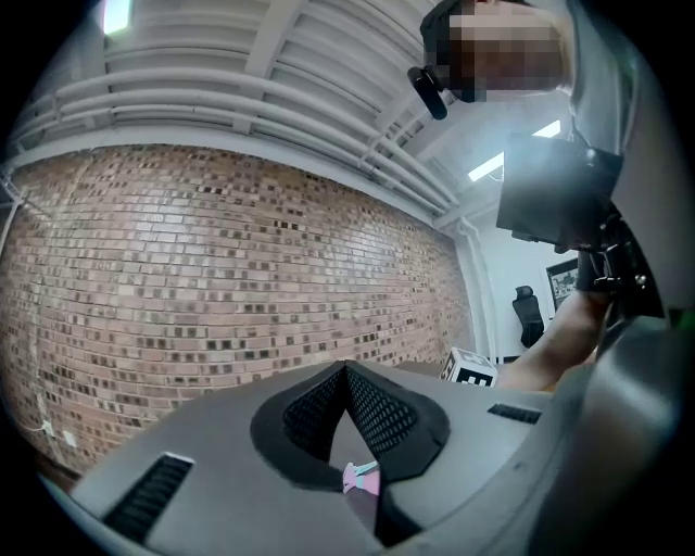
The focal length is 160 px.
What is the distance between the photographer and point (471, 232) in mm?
2369

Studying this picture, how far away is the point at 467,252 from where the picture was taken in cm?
265.5

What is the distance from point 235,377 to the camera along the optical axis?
0.640m

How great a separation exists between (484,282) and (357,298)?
2338mm

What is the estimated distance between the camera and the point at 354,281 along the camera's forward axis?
1.220 m

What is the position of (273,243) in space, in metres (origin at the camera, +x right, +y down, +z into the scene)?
(-0.462, -0.195, 0.950)

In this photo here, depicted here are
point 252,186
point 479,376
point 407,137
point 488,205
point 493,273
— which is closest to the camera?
point 479,376

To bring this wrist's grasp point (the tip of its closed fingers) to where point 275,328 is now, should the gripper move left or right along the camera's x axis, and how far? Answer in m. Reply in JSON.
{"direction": "left", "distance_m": 0.405}

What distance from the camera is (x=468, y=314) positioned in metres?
2.443

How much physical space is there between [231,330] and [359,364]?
87.2 centimetres

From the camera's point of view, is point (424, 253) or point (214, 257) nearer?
point (214, 257)

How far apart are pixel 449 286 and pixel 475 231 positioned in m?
1.098

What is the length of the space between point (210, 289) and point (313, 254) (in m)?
0.651

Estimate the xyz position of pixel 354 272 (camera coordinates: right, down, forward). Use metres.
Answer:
(0.051, -0.025, 1.245)

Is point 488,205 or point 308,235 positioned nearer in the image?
point 308,235

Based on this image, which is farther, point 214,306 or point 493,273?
point 493,273

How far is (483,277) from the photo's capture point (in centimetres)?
219.6

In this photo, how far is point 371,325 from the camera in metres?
1.198

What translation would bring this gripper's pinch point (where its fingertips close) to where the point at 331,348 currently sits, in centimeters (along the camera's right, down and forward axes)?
(-11.0, 40.5, 86.5)

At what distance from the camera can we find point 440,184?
1701 mm

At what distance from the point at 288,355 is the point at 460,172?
9.890 ft

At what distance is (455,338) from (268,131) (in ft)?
11.029

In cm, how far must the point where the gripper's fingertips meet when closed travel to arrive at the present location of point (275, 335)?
85.8

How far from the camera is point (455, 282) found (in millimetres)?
2378

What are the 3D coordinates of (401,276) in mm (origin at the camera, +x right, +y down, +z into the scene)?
(524, 11, 1562)

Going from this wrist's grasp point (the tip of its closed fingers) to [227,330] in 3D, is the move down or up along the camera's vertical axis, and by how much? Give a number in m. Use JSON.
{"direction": "down", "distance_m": 0.225}

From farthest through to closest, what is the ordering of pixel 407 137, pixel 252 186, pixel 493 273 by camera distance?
pixel 493 273, pixel 407 137, pixel 252 186
